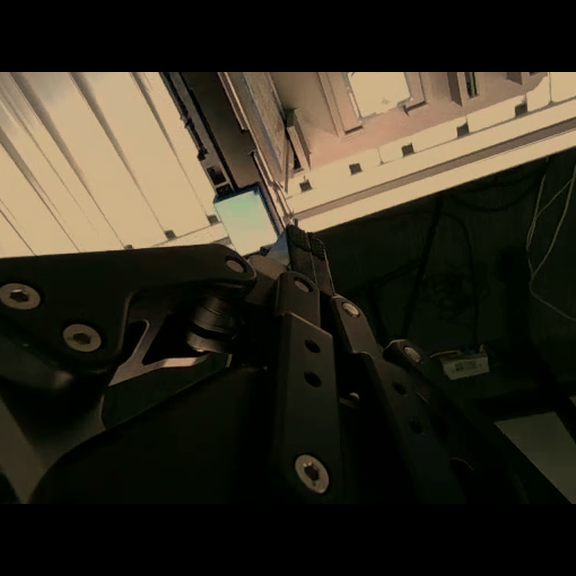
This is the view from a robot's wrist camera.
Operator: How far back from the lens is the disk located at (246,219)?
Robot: 18.8 cm
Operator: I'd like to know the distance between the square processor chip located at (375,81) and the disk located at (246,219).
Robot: 16.1 cm
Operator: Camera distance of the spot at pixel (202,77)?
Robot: 15.9 cm
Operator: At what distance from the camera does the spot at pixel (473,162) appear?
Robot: 33.8 cm
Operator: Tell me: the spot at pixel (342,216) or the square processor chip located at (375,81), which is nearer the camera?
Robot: the square processor chip located at (375,81)
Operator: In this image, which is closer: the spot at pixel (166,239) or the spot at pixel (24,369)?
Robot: the spot at pixel (24,369)
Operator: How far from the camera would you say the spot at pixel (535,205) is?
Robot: 125.1 cm
